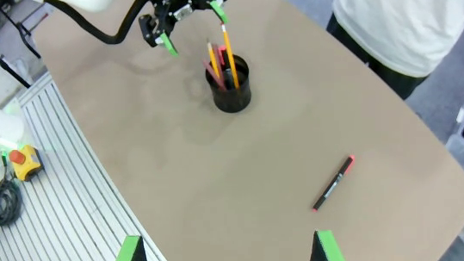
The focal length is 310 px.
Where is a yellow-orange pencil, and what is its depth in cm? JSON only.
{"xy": [232, 66], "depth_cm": 58.2}
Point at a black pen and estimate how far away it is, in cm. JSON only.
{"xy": [347, 165], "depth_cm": 58.0}
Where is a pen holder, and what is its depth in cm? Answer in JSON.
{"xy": [230, 99], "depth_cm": 59.9}
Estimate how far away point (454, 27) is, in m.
0.542
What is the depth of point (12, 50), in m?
2.085
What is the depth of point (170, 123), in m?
0.664
